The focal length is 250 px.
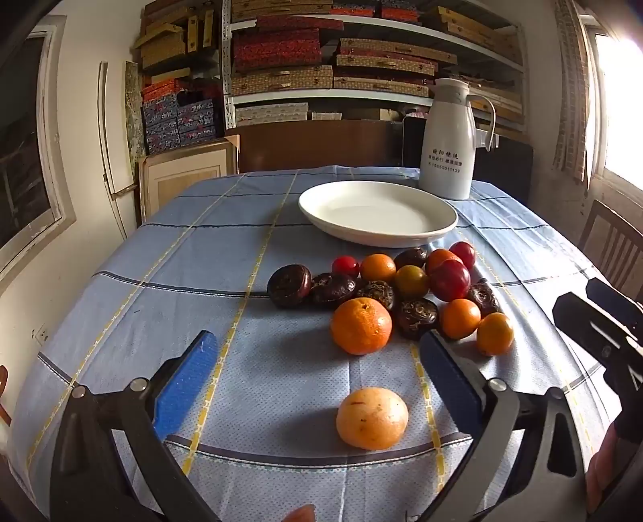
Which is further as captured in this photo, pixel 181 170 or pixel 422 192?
pixel 181 170

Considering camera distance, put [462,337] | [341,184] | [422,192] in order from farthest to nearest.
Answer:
[341,184] → [422,192] → [462,337]

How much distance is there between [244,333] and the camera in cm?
20.6

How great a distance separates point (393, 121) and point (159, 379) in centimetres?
147.2

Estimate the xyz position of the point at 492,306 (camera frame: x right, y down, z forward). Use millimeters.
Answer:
(172, 41, 196)

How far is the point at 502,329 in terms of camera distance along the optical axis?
15.7 cm

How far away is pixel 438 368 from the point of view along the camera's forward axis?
0.291ft

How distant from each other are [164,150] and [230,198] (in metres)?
1.147

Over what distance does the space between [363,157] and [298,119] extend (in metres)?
0.404

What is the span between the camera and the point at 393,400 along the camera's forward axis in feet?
0.394

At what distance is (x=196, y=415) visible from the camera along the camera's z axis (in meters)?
0.136

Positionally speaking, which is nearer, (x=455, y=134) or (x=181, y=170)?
(x=455, y=134)

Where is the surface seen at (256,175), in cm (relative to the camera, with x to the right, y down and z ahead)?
(-17.8, -26.0, 67.6)

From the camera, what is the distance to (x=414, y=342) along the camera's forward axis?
19.3 centimetres

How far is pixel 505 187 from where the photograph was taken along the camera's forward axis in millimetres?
1128

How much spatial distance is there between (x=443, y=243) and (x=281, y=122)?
3.694ft

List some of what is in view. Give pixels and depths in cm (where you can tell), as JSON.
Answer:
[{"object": "bright orange", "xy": [361, 325], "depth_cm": 16.9}, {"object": "white thermos jug", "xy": [450, 141], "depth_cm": 44.6}, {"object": "wooden chair", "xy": [611, 241]}, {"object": "white plate", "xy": [378, 213], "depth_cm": 41.0}, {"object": "pale orange", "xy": [373, 418], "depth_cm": 11.2}]

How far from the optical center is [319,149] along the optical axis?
1195 millimetres
